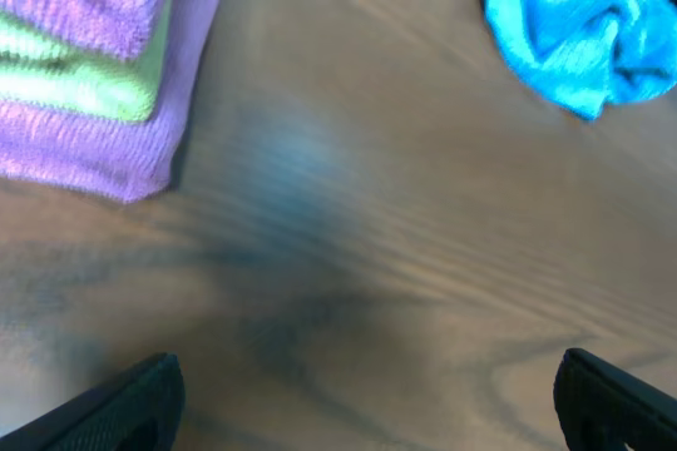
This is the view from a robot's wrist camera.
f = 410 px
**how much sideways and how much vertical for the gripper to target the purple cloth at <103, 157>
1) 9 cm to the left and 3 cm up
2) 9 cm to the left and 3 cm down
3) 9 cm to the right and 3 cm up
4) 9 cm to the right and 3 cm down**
1

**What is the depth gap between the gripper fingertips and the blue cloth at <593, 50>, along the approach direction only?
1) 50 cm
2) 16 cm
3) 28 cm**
3

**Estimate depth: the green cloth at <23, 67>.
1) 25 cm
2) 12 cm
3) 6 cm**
2

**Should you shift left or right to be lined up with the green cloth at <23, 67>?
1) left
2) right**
1

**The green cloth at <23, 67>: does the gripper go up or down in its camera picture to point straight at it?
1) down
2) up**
2

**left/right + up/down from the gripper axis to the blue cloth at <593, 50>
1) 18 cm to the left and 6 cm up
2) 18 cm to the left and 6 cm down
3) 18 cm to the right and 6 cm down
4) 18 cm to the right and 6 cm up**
4

